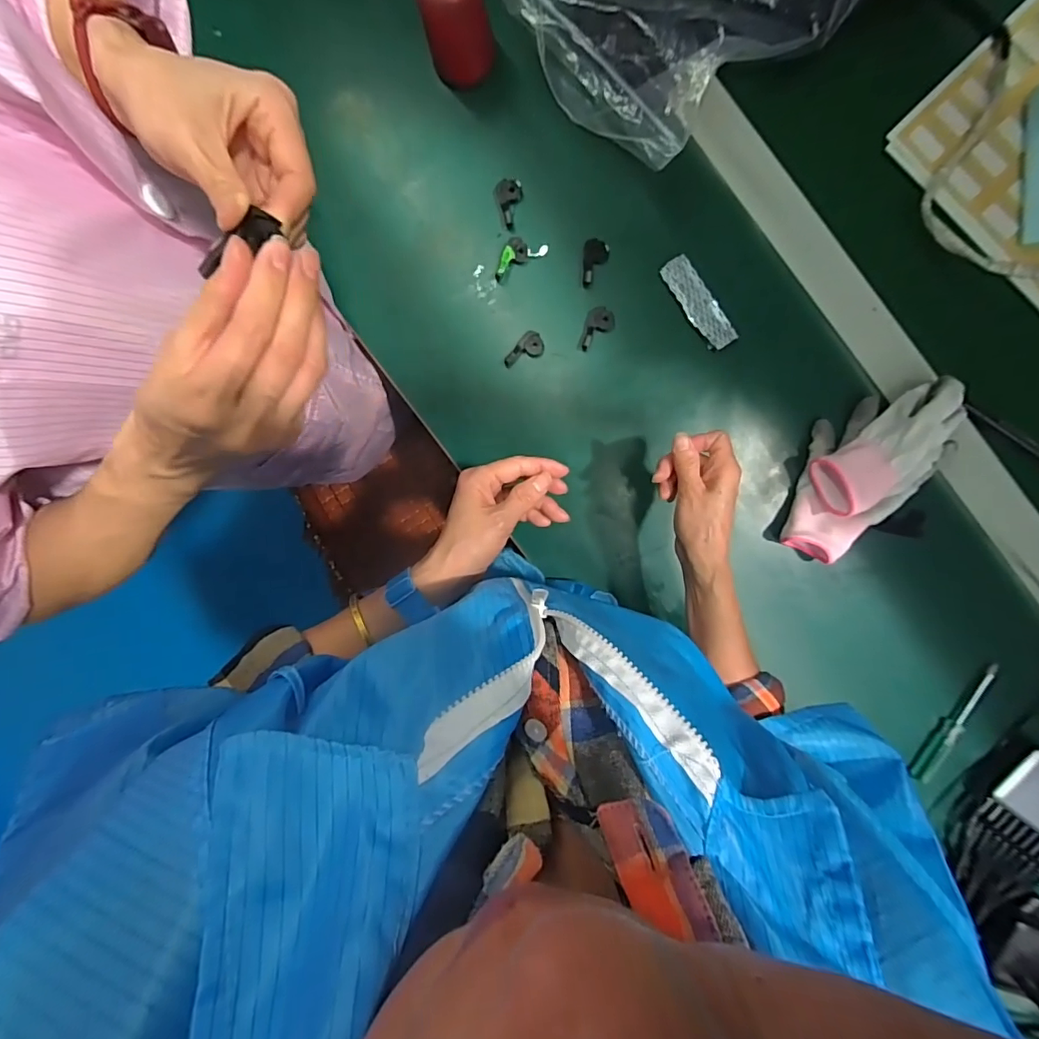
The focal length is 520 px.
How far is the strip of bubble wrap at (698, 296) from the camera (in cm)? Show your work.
Opposite edges: (670, 259), (725, 347)
Physical span across the view ≈ 10.6 cm
Apparent span = √((725 − 670)² + (347 − 259)²) = 104 px
Depth = focal length × physical span ÷ apparent span = 520 × 10.6 ÷ 104 = 53.0 cm
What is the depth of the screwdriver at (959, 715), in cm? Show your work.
Opposite edges: (997, 663), (915, 778)
Physical span across the view ≈ 15.2 cm
Apparent span = √((997 − 915)² + (778 − 663)²) = 141 px
Depth = focal length × physical span ÷ apparent span = 520 × 15.2 ÷ 141 = 56.1 cm
